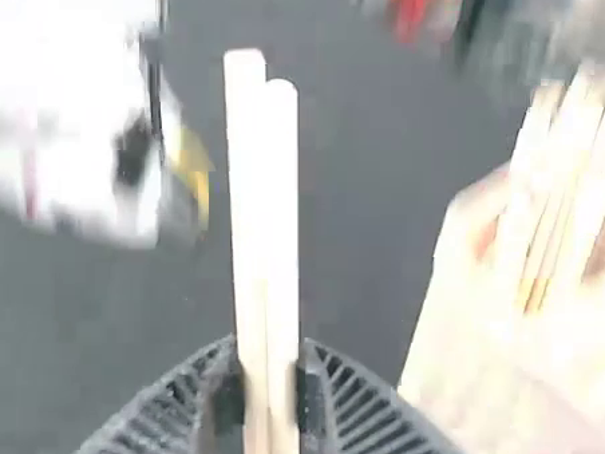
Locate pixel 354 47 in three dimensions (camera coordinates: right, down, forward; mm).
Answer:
(47, -162, 558)

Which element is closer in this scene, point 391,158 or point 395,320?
point 395,320

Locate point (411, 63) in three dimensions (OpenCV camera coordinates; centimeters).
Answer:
(9.8, -14.6, 55.0)

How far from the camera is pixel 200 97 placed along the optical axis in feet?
1.620

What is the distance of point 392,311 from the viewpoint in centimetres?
37.6

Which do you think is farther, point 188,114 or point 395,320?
point 188,114

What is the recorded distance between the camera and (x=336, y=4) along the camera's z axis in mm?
604

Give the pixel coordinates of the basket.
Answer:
(530, 326)

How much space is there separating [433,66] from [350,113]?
108mm

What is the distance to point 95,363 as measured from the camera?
33.6cm

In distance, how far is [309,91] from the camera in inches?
20.11

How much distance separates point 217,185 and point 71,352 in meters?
0.152

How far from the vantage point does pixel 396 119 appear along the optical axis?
49.6cm

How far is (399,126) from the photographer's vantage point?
19.36 inches

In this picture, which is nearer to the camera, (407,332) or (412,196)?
(407,332)

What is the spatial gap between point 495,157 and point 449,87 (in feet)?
0.293

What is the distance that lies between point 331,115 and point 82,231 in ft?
0.699

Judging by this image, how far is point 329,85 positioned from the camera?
1.700 ft
